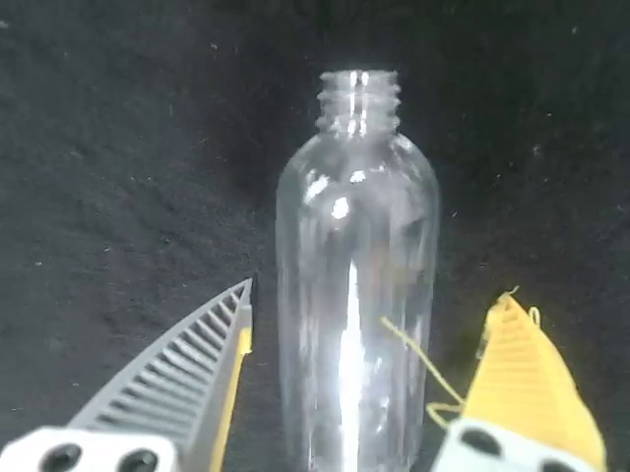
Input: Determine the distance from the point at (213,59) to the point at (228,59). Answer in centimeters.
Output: 0.4 centimeters
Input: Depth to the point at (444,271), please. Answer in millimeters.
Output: 153 millimeters
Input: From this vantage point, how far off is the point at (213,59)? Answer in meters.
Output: 0.123 meters
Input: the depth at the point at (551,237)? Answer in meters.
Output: 0.149 meters
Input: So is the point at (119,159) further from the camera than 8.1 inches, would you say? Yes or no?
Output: no
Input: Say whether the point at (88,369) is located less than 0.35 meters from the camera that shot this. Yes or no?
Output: yes
